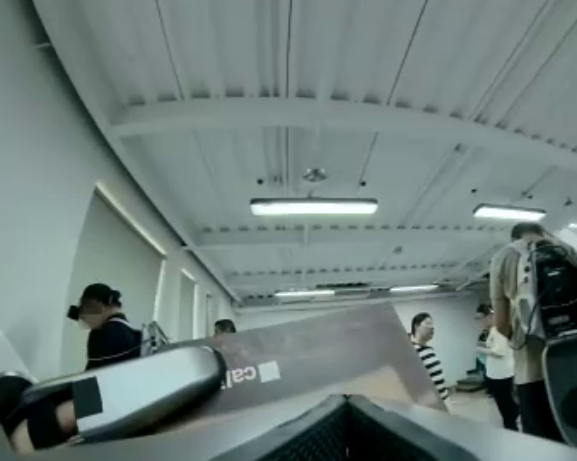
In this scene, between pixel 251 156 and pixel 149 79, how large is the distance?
3.246 feet

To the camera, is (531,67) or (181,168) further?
(181,168)

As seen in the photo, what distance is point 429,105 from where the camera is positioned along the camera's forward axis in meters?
1.660

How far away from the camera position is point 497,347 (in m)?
1.890

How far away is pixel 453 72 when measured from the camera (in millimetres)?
1398

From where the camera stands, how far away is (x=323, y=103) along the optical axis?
5.611 feet

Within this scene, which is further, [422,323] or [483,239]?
[483,239]

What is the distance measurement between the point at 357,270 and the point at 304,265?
102.3cm

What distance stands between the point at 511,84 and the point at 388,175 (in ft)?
4.442

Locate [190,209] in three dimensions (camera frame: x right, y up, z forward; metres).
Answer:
(-1.120, 0.251, 2.959)

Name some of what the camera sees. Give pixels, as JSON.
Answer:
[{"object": "book", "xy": [320, 350]}]

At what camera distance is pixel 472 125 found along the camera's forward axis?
1692 millimetres

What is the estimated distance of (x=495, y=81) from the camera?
4.449ft

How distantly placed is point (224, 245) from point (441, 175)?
270.6 cm

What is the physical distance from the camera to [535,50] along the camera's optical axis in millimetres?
1062

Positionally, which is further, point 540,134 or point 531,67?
point 540,134

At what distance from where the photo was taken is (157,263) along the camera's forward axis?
3049 millimetres

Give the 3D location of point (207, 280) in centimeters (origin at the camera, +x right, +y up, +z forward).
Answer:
(-136.5, -81.1, 425.9)
